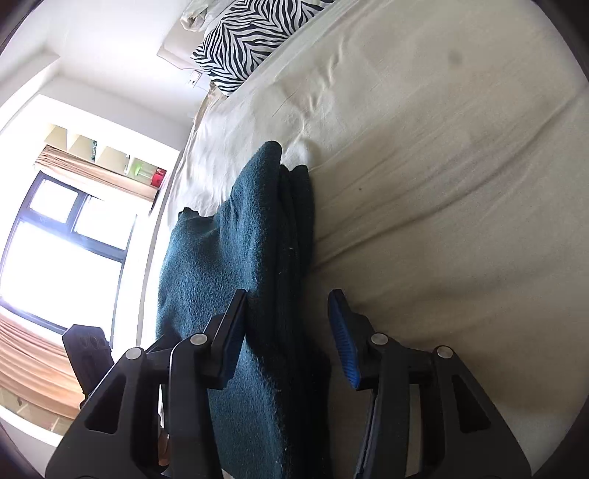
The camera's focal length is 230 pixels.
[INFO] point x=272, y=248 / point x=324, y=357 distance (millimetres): 77
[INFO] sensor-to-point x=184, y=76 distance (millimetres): 1473
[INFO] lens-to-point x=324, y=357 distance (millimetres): 129
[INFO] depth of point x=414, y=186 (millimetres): 120
